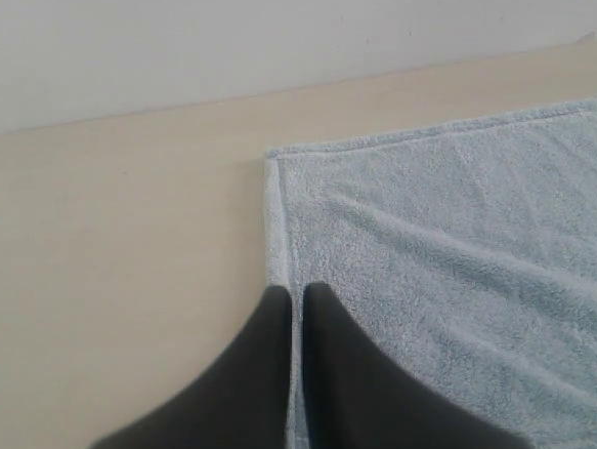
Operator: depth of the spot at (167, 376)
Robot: Approximately 33.4 cm.
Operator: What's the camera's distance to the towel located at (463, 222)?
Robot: Approximately 40.5 cm.
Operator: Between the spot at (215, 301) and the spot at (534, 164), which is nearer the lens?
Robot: The spot at (215, 301) is in front.
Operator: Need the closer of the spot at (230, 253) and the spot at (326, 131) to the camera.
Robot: It looks like the spot at (230, 253) is nearer.
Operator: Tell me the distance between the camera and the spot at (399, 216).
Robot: It's about 42.3 cm away.
